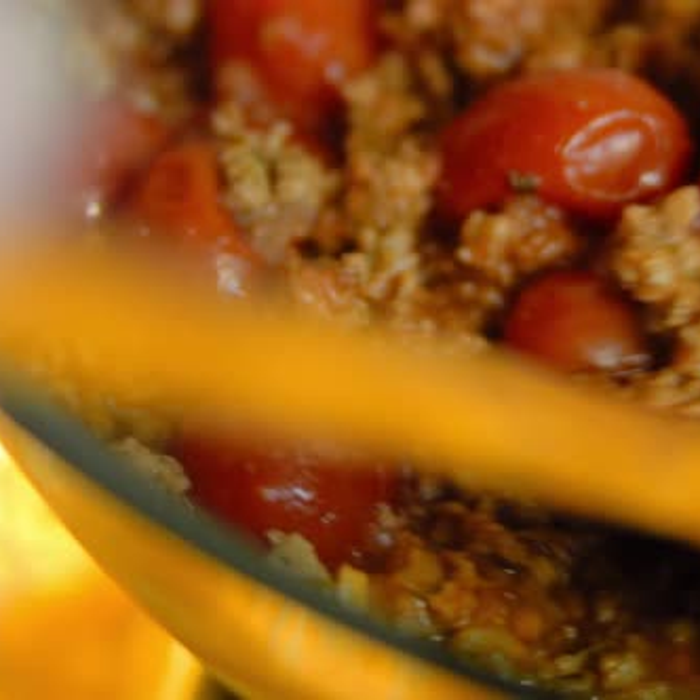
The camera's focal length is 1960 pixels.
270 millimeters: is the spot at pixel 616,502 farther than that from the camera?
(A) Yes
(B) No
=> B
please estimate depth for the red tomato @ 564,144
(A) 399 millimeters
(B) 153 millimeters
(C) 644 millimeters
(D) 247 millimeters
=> D
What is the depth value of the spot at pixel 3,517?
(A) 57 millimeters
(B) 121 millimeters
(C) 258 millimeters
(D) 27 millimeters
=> C
